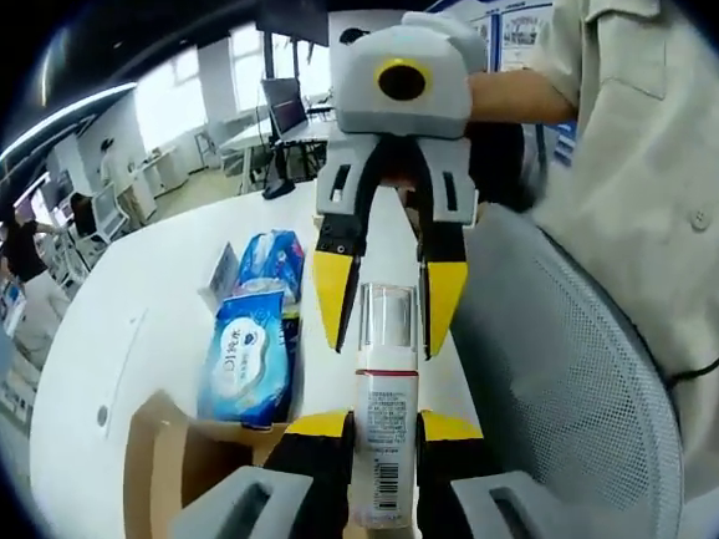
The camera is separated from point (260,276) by 14.5 inches.
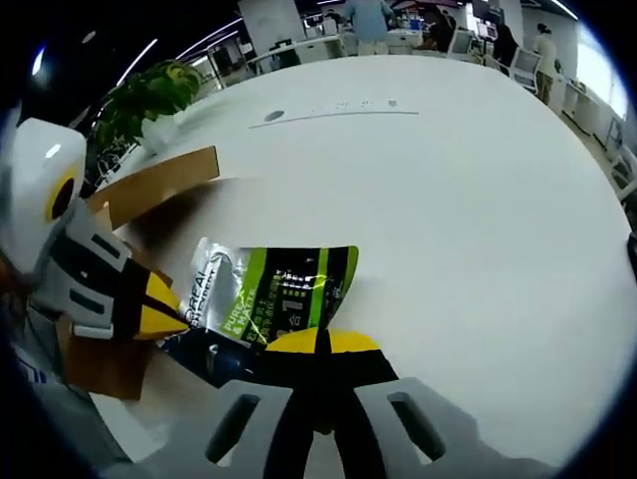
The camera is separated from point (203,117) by 21.4 inches.
